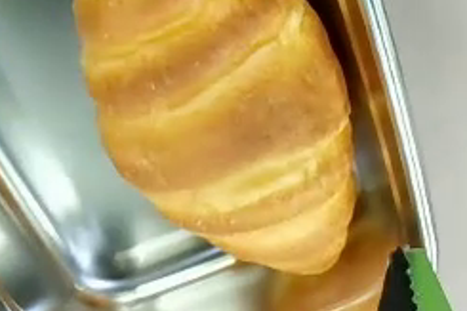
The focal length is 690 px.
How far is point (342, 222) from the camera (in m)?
0.192
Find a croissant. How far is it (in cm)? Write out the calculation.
Pixel: (206, 81)
Edges: (91, 93), (322, 29)
Span in the image = √((322 − 91)² + (93 − 29)²) = 240 px
True span ≈ 6.1 cm
Depth = focal length × true span ÷ span in the image = 690 × 6.1 ÷ 240 = 17.5 cm
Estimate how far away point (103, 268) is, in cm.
24.2
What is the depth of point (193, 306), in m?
0.231
